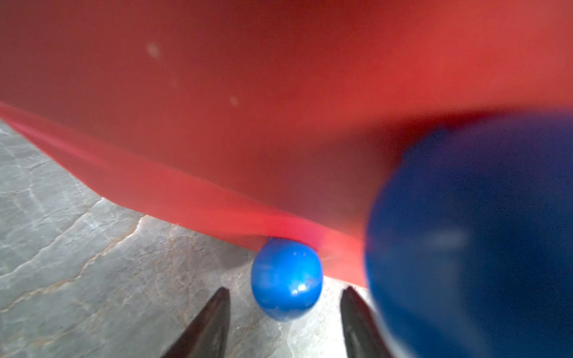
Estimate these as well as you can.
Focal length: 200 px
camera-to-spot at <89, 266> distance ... 9.5 centimetres
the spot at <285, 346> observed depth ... 10.9 centimetres
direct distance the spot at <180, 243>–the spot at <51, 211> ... 6.2 centimetres
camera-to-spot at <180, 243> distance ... 11.1 centimetres
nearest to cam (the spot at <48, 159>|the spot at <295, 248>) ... the spot at <295, 248>
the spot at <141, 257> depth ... 10.3 centimetres
